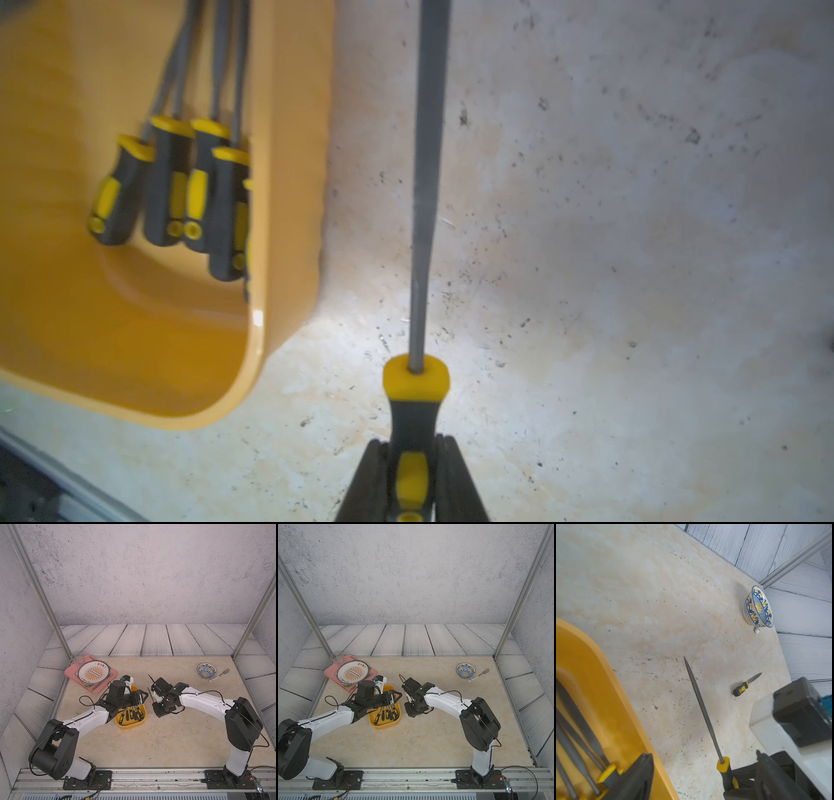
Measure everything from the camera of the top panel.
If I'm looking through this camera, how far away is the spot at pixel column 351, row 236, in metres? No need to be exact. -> In camera coordinates, the spot at pixel column 351, row 236 has a depth of 0.15 m.
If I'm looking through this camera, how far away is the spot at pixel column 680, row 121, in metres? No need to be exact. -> In camera coordinates, the spot at pixel column 680, row 121 has a depth of 0.12 m.
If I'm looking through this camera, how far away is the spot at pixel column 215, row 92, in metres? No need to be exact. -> In camera coordinates, the spot at pixel column 215, row 92 has a depth of 0.15 m.
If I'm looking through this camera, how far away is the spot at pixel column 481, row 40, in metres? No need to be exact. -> In camera coordinates, the spot at pixel column 481, row 40 has a depth of 0.13 m.
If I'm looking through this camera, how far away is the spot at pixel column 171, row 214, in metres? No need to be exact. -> In camera coordinates, the spot at pixel column 171, row 214 has a depth of 0.15 m.
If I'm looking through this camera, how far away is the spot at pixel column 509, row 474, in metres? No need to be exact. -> In camera coordinates, the spot at pixel column 509, row 474 has a depth of 0.16 m.
